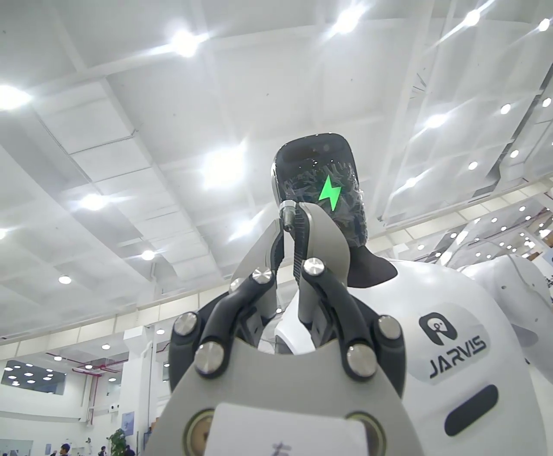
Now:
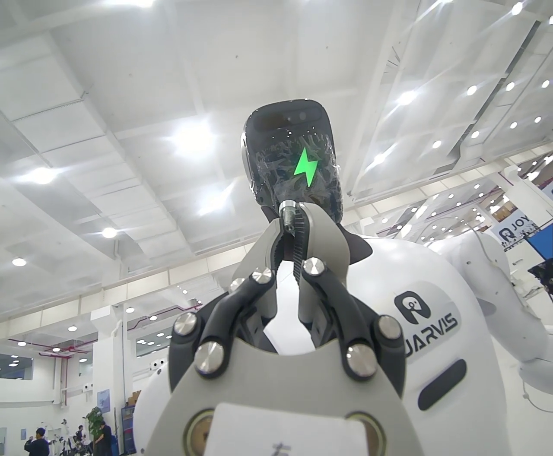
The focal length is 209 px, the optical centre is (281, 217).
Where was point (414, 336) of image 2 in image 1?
[440, 357]
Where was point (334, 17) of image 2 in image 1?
[357, 53]
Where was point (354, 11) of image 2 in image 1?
[375, 45]
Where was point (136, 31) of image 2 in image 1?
[179, 78]
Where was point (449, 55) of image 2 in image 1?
[478, 77]
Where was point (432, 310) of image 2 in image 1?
[458, 332]
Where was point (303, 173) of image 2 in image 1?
[327, 198]
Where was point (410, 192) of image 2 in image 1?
[447, 216]
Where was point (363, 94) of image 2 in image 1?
[390, 120]
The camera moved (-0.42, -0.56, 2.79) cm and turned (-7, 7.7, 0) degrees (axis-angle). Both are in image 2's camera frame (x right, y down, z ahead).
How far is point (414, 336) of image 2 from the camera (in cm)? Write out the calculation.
Same point in image 1: (440, 357)
Lens distortion: too large to triangulate
Depth by eye ≈ 18.9 cm
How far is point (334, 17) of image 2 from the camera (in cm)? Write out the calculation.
Same point in image 1: (357, 53)
Lens distortion: too large to triangulate
Depth by eye ≈ 248.1 cm
